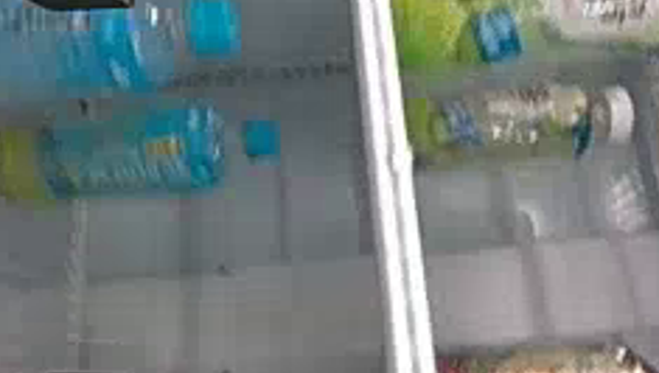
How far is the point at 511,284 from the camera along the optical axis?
532mm

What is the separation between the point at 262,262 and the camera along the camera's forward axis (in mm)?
584

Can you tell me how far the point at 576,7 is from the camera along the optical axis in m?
0.27

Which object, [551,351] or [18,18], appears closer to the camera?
[551,351]

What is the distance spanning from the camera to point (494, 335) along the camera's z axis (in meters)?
0.52

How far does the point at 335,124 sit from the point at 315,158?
40 millimetres

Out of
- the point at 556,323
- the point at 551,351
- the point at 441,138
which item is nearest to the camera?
the point at 551,351

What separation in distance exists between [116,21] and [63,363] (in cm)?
36.5

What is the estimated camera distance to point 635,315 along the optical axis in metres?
0.51

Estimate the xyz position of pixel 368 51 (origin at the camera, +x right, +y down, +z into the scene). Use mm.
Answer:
(16, -53, 240)

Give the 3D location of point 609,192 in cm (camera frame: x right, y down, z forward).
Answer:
(26.9, 0.5, 57.2)

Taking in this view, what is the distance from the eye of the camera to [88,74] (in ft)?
1.01

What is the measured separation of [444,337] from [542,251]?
118mm

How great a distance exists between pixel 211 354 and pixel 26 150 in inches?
9.20

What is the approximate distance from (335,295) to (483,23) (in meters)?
0.34

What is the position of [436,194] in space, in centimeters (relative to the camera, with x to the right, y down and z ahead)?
(10.3, 0.8, 58.6)

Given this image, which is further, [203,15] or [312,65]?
[312,65]

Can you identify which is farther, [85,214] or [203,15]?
[85,214]

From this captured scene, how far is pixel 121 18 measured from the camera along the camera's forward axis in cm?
30.2

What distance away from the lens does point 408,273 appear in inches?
8.33

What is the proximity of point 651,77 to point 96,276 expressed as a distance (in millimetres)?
559

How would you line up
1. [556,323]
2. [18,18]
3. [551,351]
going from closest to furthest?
1. [551,351]
2. [18,18]
3. [556,323]

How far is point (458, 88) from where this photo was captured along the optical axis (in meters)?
0.43
